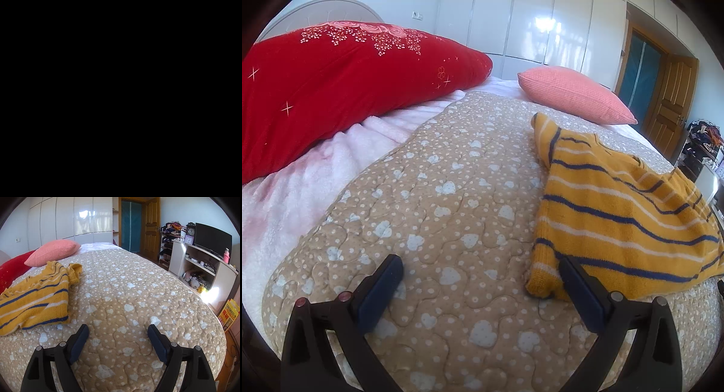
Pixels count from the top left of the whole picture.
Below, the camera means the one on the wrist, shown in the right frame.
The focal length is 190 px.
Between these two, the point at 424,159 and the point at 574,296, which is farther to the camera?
the point at 424,159

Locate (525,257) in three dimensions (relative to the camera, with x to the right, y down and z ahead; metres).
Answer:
(0.031, 0.037, 0.119)

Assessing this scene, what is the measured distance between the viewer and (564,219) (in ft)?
0.392

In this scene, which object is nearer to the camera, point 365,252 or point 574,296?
point 574,296

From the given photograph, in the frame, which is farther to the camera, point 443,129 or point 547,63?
point 547,63

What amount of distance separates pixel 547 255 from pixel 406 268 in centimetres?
8.6

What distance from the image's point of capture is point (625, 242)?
95mm

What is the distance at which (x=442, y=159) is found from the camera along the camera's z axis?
192 millimetres

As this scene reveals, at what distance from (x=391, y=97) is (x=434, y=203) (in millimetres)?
265

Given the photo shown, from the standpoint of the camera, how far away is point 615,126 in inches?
22.33

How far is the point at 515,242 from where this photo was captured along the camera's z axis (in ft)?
0.417

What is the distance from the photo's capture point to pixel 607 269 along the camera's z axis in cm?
8.9

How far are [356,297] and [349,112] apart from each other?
298mm

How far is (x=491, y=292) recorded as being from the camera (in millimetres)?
97

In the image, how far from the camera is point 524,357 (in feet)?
0.223

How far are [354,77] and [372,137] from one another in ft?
0.372

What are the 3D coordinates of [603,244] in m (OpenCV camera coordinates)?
(0.081, 0.028, 0.100)
